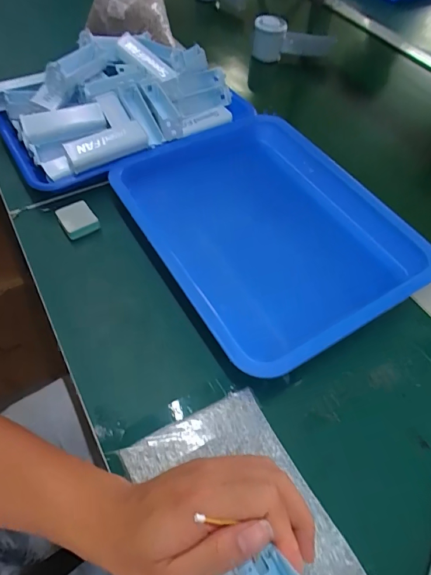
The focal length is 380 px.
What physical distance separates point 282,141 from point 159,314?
11.11 inches

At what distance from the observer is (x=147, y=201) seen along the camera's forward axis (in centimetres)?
52.0

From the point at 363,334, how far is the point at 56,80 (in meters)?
0.50

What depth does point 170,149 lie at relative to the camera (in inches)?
20.40

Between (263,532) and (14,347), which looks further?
(14,347)

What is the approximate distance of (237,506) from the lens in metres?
0.22

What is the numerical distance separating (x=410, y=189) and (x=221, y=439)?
1.03 metres

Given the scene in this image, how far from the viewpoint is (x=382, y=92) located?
1.75 metres

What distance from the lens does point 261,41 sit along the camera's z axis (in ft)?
2.42

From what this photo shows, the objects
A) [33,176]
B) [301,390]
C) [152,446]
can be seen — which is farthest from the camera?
[33,176]

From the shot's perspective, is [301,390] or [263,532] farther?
[301,390]

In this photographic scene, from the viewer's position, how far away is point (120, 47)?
618 millimetres

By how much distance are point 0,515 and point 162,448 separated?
12.3cm

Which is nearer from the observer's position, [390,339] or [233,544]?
[233,544]

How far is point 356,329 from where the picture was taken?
361 millimetres

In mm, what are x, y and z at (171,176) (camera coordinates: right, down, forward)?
(-59, -151, 521)

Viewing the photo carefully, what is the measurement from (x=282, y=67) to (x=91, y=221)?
1.934ft

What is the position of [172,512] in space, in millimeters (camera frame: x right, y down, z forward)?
(-26, 134, 229)

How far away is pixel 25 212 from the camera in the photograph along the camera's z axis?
0.48m

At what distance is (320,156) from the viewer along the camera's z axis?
1.655ft

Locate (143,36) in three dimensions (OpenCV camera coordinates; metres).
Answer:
(-0.127, -0.440, 0.673)

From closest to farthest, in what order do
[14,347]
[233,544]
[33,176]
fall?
[233,544], [33,176], [14,347]

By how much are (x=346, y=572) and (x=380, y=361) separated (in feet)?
0.57
